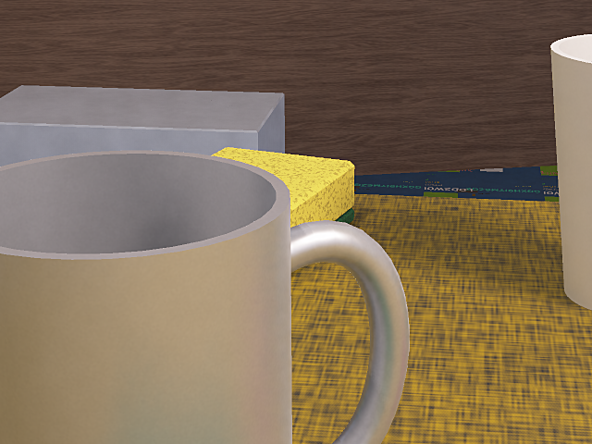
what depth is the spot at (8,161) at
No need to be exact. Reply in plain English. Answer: About 2762 mm from the camera.
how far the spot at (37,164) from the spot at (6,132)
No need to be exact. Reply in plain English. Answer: I get 2524 mm.
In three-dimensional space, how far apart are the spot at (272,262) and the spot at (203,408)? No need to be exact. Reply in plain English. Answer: Around 32 mm.
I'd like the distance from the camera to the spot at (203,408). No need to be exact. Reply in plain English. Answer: 245 mm from the camera.
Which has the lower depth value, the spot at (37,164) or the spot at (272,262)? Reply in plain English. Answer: The spot at (272,262) is closer to the camera.
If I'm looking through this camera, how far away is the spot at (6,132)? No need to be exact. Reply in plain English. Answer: The depth is 2742 mm.
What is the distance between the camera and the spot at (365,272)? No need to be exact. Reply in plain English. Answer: 295 mm from the camera.
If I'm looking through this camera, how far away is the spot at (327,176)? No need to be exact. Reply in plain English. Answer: Roughly 547 mm.
